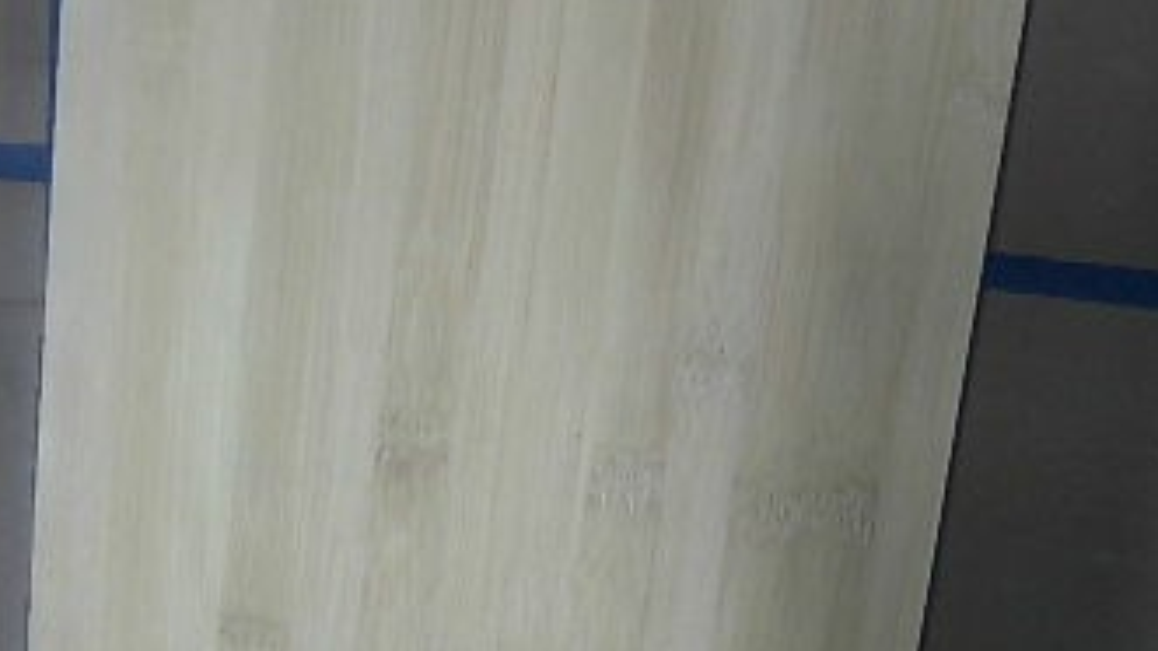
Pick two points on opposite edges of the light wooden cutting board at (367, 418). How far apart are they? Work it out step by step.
True size ≈ 24.1 cm
Edge pixels: (46, 377), (937, 493)
Apparent size = sqrt((937 - 46)^2 + (493 - 377)^2) = 899 px
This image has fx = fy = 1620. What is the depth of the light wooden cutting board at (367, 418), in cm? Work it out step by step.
Depth = focal length * true size / apparent size = 1620 * 24.1 / 899 = 43.4 cm
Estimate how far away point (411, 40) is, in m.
0.413
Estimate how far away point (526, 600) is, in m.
0.441
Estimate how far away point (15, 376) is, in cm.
44.5
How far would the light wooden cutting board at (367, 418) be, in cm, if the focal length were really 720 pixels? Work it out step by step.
Depth = focal length * true size / apparent size = 720 * 24.1 / 899 = 19.3 cm
